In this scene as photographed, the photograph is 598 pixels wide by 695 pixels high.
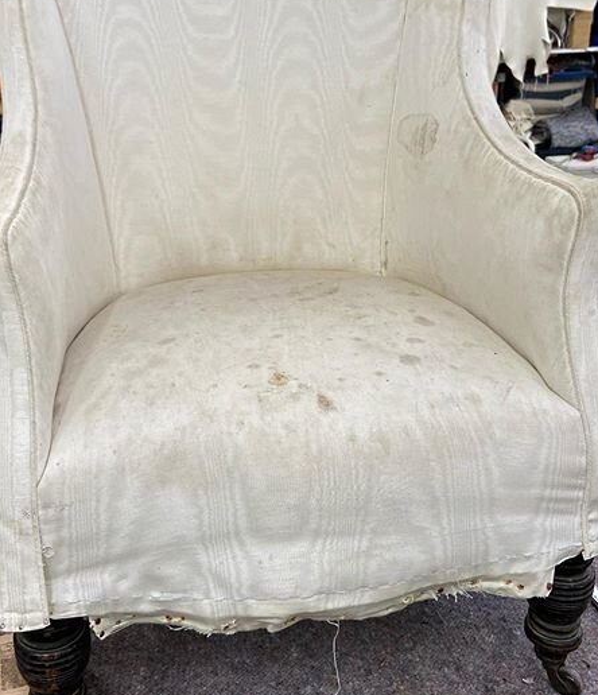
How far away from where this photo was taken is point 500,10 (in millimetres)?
2762

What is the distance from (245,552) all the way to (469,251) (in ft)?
1.52

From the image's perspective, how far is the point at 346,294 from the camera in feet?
3.43

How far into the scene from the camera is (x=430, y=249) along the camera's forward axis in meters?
1.11

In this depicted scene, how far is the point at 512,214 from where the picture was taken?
2.98 feet

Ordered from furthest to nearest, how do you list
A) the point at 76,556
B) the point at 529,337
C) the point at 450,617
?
the point at 450,617
the point at 529,337
the point at 76,556

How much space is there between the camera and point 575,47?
10.8 ft

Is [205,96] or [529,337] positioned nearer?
[529,337]

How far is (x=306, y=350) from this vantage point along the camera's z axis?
2.85 feet

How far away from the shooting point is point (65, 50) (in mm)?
1048

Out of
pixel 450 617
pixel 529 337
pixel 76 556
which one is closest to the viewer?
pixel 76 556

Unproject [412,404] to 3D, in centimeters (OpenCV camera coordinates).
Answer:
(11, 5, 79)

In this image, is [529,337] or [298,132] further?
[298,132]

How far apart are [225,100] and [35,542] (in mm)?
718

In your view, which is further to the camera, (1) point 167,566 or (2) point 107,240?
(2) point 107,240

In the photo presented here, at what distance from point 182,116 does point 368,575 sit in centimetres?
71

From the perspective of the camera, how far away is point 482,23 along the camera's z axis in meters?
1.07

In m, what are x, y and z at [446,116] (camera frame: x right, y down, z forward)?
(0.19, -0.30, 1.06)

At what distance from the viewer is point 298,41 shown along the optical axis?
46.7 inches

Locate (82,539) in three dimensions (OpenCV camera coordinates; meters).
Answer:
(-0.20, 0.17, 0.74)

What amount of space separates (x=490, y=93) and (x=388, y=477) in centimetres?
54

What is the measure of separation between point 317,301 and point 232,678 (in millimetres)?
463

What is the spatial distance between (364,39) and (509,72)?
2.19 m
